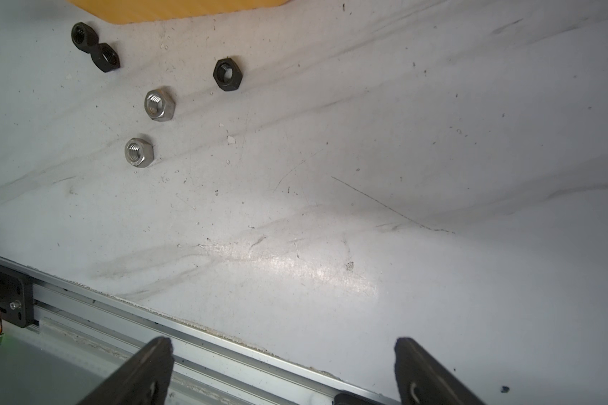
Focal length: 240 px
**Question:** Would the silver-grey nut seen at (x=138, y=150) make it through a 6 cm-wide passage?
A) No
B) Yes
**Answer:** B

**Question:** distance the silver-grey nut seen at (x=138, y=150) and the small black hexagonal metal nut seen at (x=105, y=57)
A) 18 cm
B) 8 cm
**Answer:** B

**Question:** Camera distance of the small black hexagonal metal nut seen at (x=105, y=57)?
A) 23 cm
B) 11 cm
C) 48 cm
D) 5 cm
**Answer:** A

